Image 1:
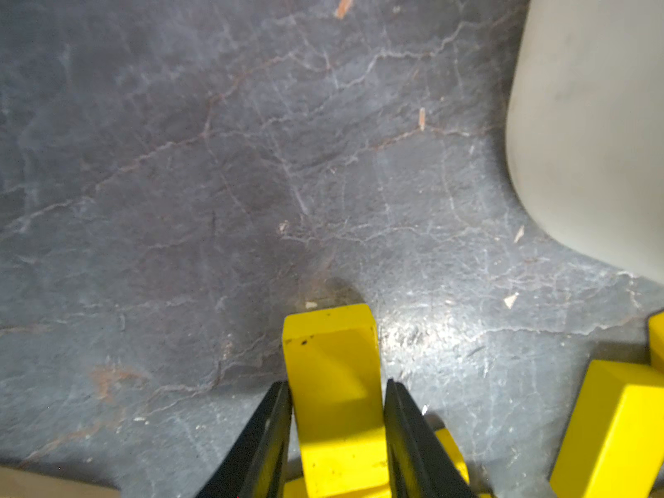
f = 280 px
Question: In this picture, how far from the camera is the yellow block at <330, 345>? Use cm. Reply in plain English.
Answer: Seen from the camera, the yellow block at <330, 345> lies at a depth of 9 cm.

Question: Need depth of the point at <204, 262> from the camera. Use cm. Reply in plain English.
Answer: The distance from the camera to the point at <204, 262> is 9 cm.

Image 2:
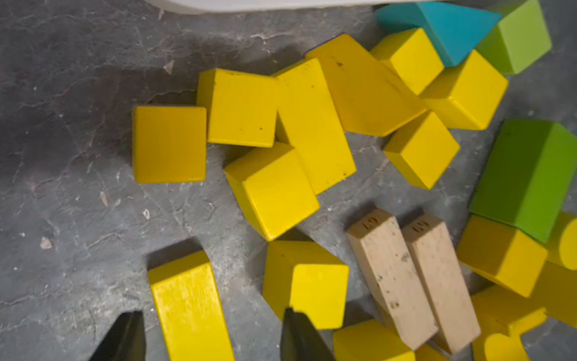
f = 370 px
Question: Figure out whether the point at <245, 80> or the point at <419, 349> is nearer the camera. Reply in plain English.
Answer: Looking at the point at <419, 349> and the point at <245, 80>, the camera sits closer to the point at <245, 80>.

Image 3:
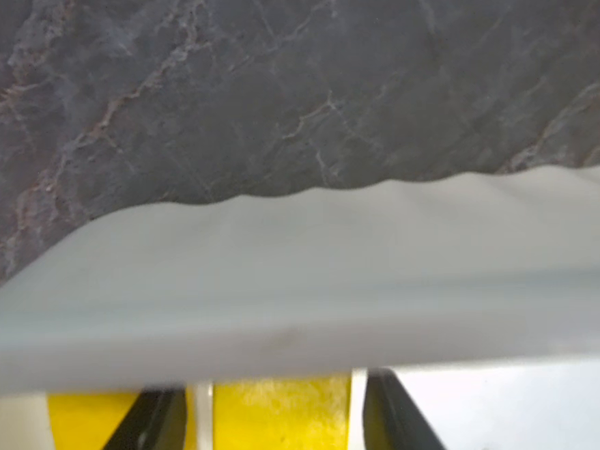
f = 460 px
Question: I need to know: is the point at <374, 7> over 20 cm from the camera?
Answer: Nope.

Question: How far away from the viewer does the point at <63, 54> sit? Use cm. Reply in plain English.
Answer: Along the camera's viewing axis, the point at <63, 54> is 9 cm out.

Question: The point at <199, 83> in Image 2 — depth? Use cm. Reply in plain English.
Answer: Measured from the camera, the point at <199, 83> in Image 2 is 17 cm away.

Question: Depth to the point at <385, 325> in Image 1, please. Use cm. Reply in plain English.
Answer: Seen from the camera, the point at <385, 325> in Image 1 lies at a depth of 10 cm.

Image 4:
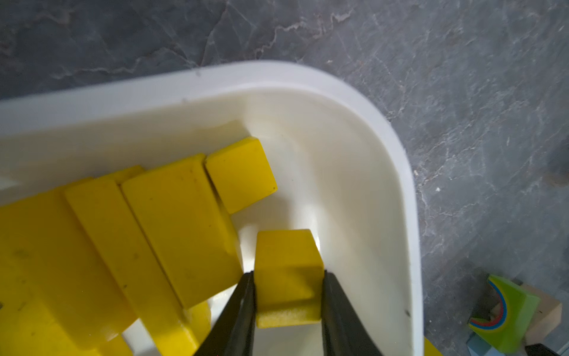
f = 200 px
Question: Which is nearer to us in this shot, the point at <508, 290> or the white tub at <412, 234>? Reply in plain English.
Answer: Looking at the point at <508, 290> and the white tub at <412, 234>, what sits nearer the lens is the white tub at <412, 234>.

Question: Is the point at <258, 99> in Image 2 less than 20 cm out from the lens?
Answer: Yep.

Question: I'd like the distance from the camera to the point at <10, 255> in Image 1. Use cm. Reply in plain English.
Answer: The distance from the camera to the point at <10, 255> in Image 1 is 9 cm.

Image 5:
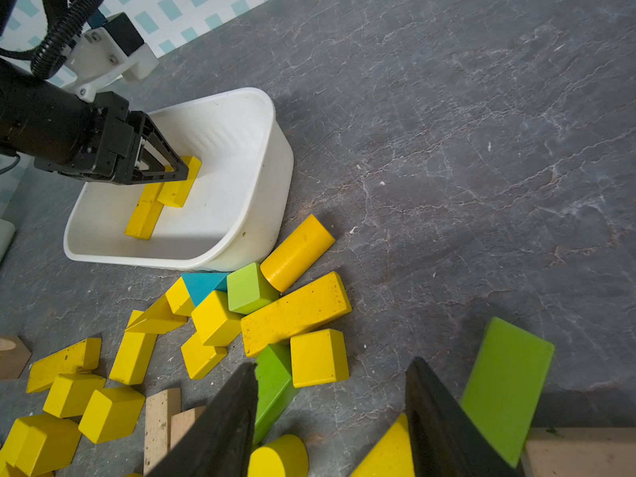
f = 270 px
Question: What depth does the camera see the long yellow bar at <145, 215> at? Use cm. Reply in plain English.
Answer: The distance from the camera to the long yellow bar at <145, 215> comes out to 33 cm.

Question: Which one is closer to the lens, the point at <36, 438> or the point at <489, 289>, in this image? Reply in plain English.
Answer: Checking the point at <36, 438> against the point at <489, 289>, the one with less depth is the point at <489, 289>.

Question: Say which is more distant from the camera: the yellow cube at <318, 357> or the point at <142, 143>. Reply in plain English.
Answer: Of the yellow cube at <318, 357> and the point at <142, 143>, the more distant from the viewpoint is the point at <142, 143>.

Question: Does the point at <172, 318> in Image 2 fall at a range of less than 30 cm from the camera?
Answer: Yep.

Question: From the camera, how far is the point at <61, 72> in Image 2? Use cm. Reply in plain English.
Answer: The distance from the camera to the point at <61, 72> in Image 2 is 14 cm.

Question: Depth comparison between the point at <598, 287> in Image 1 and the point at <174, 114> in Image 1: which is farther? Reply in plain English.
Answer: For the point at <598, 287> in Image 1 versus the point at <174, 114> in Image 1, the deeper object is the point at <598, 287> in Image 1.

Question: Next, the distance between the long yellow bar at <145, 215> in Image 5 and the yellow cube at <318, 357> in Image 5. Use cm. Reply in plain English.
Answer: The distance separating the long yellow bar at <145, 215> in Image 5 and the yellow cube at <318, 357> in Image 5 is roughly 28 cm.

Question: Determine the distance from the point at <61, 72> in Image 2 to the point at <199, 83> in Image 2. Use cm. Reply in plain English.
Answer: The point at <199, 83> in Image 2 lies at a distance from the point at <61, 72> in Image 2 of about 6 cm.

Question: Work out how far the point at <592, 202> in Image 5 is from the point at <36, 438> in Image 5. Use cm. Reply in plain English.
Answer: A straight line from the point at <592, 202> in Image 5 to the point at <36, 438> in Image 5 would be 48 cm long.

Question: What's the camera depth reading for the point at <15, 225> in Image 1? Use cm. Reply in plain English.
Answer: The point at <15, 225> in Image 1 lies at roughly 9 cm from the camera.

